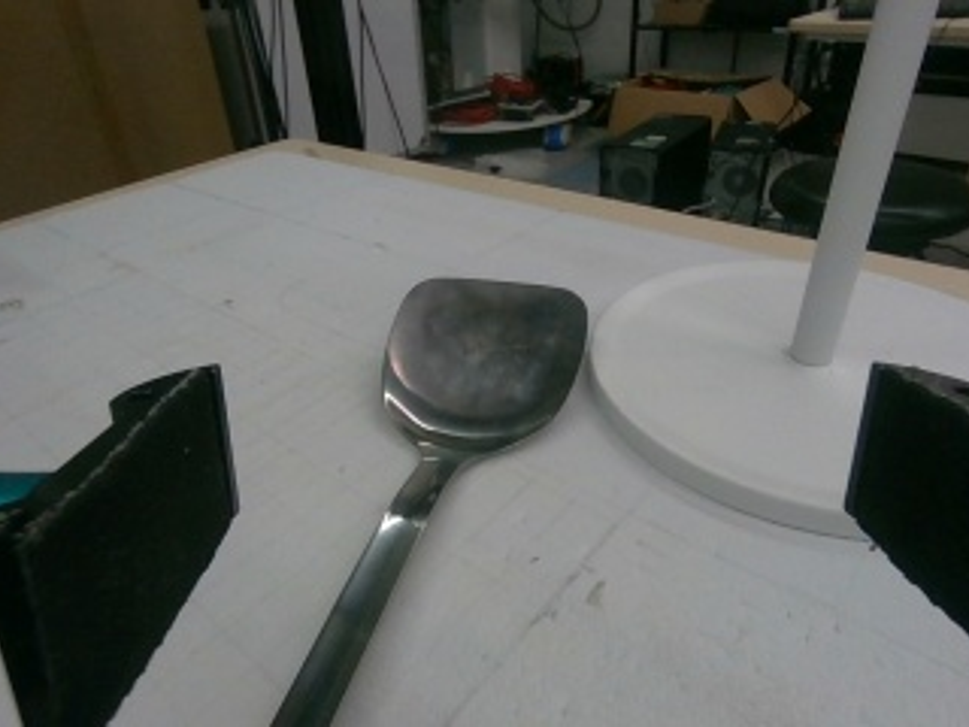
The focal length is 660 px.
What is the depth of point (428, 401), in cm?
29.2
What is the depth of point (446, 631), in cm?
21.3
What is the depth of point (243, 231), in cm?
53.2
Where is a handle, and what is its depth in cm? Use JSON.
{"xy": [316, 695], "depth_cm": 18.9}
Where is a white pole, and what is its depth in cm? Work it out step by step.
Position in the image: (858, 207)
Opposite edges: (836, 173), (882, 186)
Size in the image = √((882 − 836)² + (186 − 173)²) = 48 px
Actual size ≈ 1.8 cm
Distance from the camera = focal length × actual size / size in the image = 660 × 1.8 / 48 = 24.8 cm
